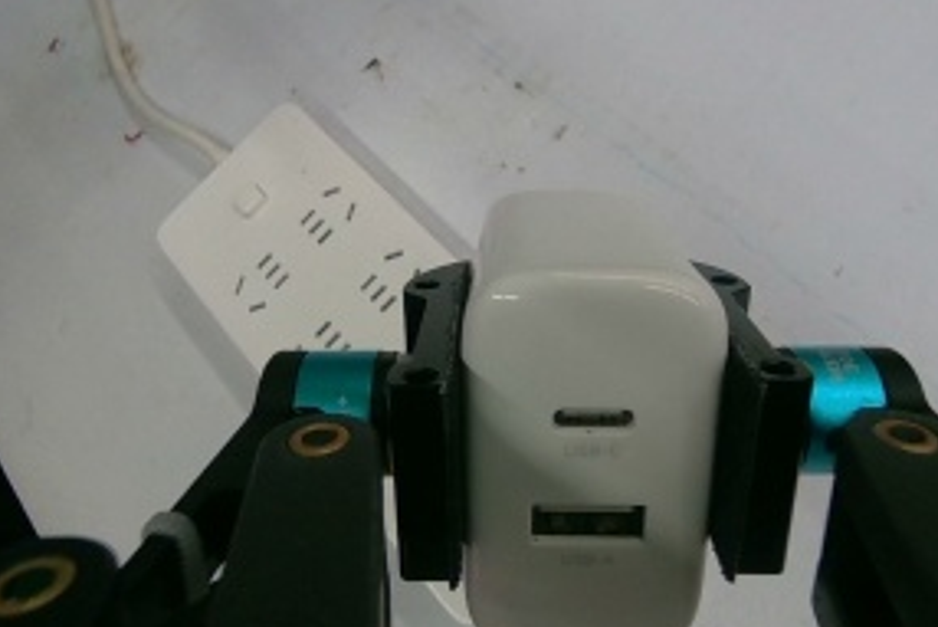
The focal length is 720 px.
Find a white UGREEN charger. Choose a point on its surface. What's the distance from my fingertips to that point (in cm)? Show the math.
Where the fingertips would meet: at (550, 319), depth ≈ 11.2 cm
White UGREEN charger: at (595, 333), depth ≈ 7.8 cm
Forward = object depth - fingertip depth = 7.8 - 11.2 = -3.4 cm
Right of the fingertips ≈ 0.2 cm
Down from the fingertips ≈ -0.1 cm
Distance = sqrt(forward^2 + right^2 + down^2) = sqrt((-3.4)^2 + 0.2^2 + (-0.1)^2) = 3.4 cm
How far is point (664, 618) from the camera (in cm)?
8.9
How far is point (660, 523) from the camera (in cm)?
8.5
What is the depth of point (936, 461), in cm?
6.6
